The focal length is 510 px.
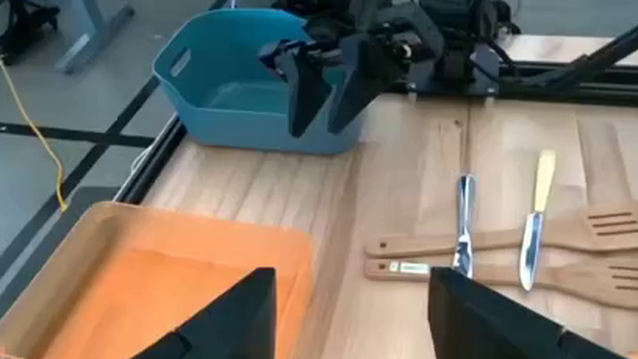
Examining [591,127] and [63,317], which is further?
[591,127]

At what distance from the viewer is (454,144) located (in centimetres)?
66.4

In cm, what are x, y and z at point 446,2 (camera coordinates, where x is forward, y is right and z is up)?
(63.5, 15.6, 21.7)

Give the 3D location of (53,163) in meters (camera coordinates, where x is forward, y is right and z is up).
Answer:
(2.089, -1.107, 0.068)

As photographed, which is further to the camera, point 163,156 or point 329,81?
point 163,156

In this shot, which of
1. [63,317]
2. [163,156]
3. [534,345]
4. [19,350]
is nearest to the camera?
[534,345]

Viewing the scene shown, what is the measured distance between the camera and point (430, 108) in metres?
0.725

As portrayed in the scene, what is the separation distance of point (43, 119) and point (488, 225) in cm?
233.6

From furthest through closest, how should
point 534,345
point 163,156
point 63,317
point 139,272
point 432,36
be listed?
point 163,156 > point 139,272 > point 63,317 > point 432,36 > point 534,345

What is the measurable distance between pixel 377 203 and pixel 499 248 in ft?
0.477

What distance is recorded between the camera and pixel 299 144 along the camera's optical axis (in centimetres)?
65.8

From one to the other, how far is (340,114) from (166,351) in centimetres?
36.5

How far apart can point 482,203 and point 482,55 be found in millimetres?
250

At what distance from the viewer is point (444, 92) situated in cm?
73.2

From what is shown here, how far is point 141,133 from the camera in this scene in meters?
2.193

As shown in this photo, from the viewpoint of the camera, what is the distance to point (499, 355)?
0.243ft

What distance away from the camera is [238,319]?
7.8 centimetres

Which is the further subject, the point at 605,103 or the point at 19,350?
the point at 605,103

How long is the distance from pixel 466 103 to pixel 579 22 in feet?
7.316

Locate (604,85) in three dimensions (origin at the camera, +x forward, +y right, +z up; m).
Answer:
(0.704, 0.391, 0.129)

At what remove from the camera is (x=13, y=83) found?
260.2 cm

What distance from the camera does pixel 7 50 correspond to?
106.76 inches

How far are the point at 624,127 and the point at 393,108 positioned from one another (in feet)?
0.982
